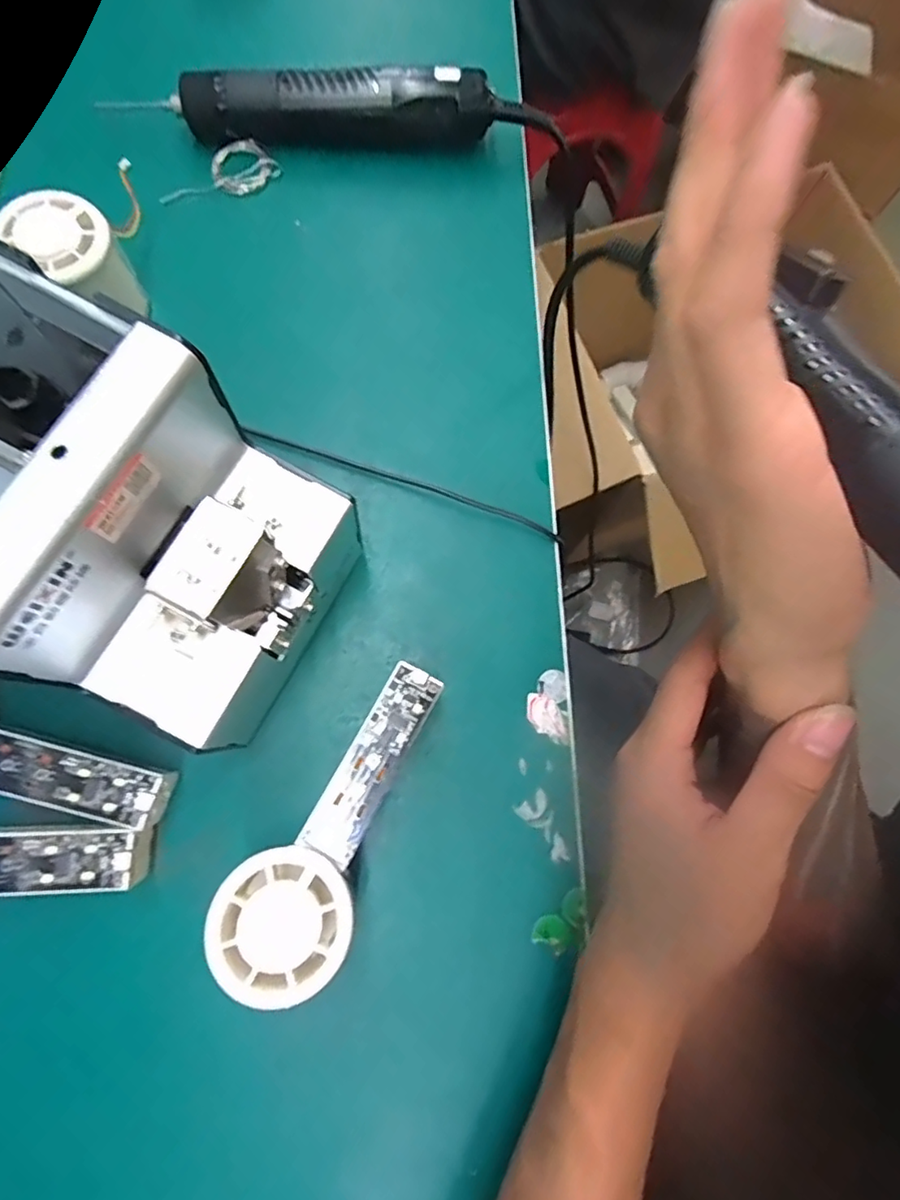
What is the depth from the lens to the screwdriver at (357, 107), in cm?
37.5
